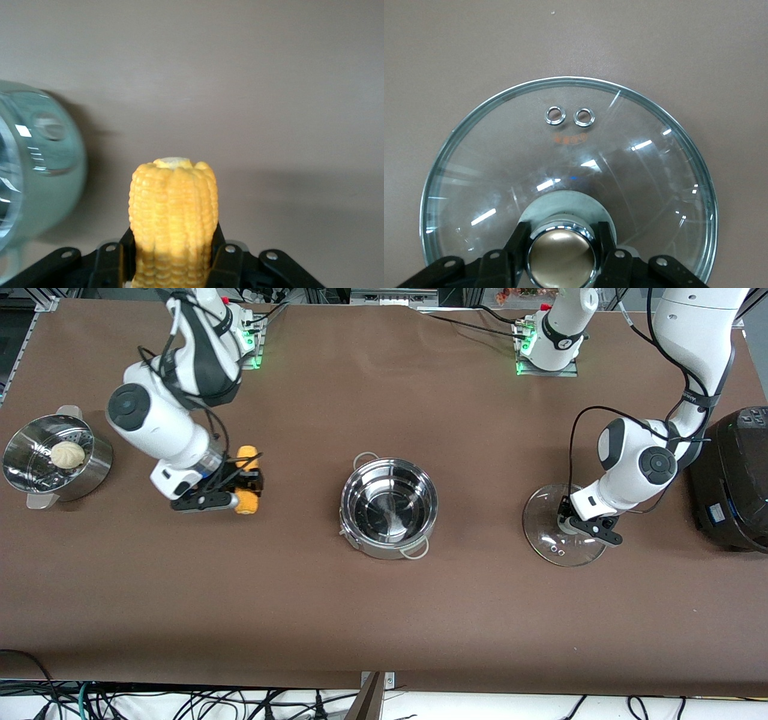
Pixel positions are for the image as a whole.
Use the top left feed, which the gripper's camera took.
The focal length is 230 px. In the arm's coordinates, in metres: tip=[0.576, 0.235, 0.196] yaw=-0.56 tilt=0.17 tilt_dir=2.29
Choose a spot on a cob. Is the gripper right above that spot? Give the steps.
Cob: pixel (173, 219)
Spot straight below the gripper: (178, 229)
Error right in the image ≈ 0.008 m (measured parallel to the ground, though from here the point appears left of the landing spot)
Error up in the image ≈ 0.026 m
Image right, in the arm's axes = (cos(yaw), sin(yaw)) = (cos(-0.56), sin(-0.56)) = (0.847, -0.531)
Image up, in the arm's axes = (-sin(yaw), cos(yaw)) = (0.531, 0.847)
Move = error right × image right + error up × image up = 0.008 × (0.847, -0.531) + 0.026 × (0.531, 0.847) = (0.021, 0.018) m
Goal = tip + move = (0.576, 0.235) + (0.021, 0.018) = (0.597, 0.253) m
Length of the move = √(0.021² + 0.018²) = 0.028 m
Lined up (within 0.02 m)? 0.028 ≥ 0.02, so no
